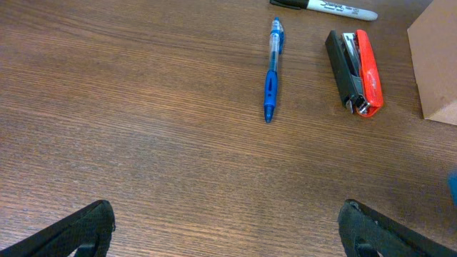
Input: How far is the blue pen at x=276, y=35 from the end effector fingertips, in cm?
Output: 21.8 cm
